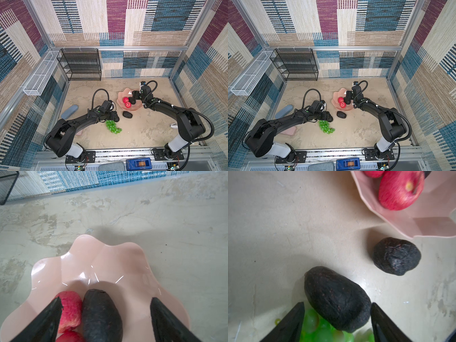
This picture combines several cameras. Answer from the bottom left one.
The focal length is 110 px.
**How far does the hand have to reach forward to get level with the pale pink fruit bowl seen at x=103, y=254?**
~119 millimeters

